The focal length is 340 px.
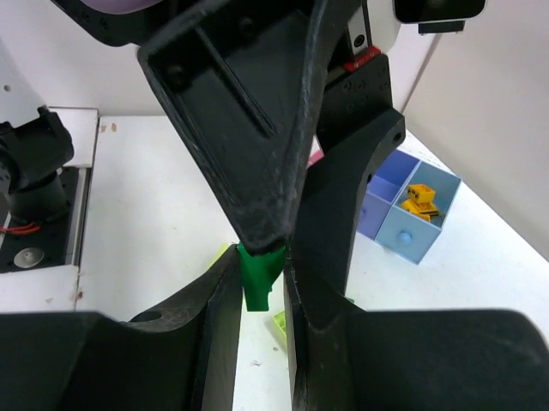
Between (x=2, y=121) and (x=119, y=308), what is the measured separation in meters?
0.227

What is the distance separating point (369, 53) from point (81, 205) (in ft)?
1.515

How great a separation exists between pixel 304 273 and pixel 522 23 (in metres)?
0.734

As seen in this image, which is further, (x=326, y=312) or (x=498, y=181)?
(x=498, y=181)

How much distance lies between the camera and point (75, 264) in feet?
1.360

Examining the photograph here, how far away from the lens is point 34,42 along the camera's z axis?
0.564 meters

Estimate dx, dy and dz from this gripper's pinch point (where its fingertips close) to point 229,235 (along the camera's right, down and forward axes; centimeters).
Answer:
(-6.2, 2.1, 33.8)

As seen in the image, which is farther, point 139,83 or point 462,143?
point 462,143

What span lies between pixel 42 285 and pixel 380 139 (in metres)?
0.400

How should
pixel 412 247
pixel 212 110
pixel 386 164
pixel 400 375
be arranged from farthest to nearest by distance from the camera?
pixel 386 164, pixel 412 247, pixel 212 110, pixel 400 375

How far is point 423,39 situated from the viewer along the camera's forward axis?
775 millimetres

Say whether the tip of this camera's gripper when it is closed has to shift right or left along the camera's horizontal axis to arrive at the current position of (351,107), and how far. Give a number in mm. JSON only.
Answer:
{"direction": "right", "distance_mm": 46}

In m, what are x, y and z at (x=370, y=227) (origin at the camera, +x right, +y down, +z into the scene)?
(0.143, 0.030, 0.517)

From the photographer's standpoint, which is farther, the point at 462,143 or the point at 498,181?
the point at 462,143

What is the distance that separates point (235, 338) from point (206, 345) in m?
0.047

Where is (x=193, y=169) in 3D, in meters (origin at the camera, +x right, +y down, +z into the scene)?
(-0.143, -0.067, 0.588)

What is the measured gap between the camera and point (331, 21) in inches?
4.48

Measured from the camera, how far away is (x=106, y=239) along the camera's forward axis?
1.472ft

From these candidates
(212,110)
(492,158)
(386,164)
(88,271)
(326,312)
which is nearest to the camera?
(326,312)

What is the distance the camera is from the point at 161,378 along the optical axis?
52 mm

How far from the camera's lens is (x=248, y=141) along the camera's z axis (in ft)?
0.347

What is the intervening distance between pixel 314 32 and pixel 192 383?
0.103 meters

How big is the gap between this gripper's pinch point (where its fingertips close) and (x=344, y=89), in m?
0.092

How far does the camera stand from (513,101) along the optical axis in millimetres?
620

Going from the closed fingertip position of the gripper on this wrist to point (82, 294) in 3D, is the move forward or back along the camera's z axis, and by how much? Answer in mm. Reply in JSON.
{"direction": "forward", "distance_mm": 236}

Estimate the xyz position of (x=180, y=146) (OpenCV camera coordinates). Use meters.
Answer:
(-0.179, -0.114, 0.632)

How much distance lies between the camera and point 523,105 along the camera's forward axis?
0.602 metres
